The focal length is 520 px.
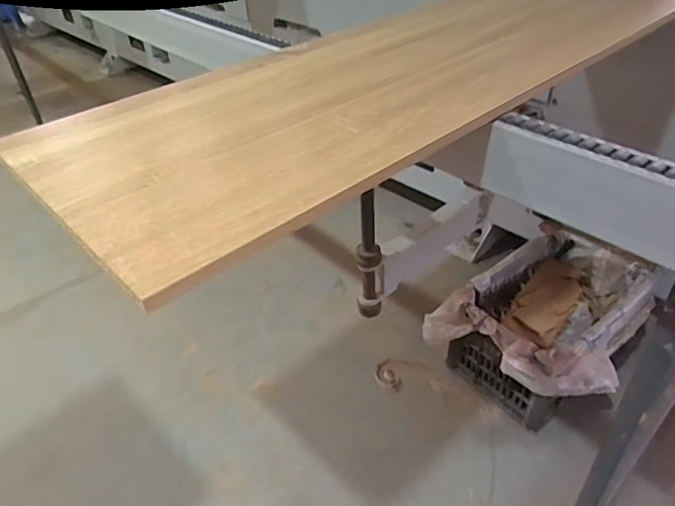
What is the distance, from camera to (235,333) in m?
1.508

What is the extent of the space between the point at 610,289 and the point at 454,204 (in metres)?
0.593

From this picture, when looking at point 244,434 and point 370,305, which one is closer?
point 370,305

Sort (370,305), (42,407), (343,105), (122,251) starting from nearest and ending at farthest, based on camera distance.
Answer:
(122,251)
(343,105)
(370,305)
(42,407)

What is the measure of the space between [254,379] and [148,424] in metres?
0.279

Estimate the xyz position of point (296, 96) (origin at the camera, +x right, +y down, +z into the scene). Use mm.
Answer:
(-49, -187, 623)

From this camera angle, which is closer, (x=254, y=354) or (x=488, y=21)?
(x=488, y=21)

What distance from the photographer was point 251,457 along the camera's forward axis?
1.225 metres

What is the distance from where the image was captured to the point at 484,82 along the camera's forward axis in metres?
0.629

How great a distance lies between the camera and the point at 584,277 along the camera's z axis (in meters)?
1.339

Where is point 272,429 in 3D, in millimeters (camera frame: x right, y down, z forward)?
(-159, 436, 1289)

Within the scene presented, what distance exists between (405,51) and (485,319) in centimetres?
67.6

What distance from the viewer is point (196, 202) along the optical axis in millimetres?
462

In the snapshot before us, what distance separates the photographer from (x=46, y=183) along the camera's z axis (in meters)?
0.496

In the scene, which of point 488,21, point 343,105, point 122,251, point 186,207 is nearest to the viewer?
point 122,251

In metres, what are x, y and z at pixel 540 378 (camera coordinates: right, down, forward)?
(0.440, 0.271, 1.125)

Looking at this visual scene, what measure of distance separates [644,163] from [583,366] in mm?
785

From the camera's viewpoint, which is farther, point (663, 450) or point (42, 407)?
point (42, 407)

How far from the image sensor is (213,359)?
4.732 ft

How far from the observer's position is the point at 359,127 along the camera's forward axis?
56.0 centimetres

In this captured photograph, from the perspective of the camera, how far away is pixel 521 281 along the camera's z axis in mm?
1365

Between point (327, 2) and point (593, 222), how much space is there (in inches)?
53.32

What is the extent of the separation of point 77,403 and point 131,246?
43.19 inches
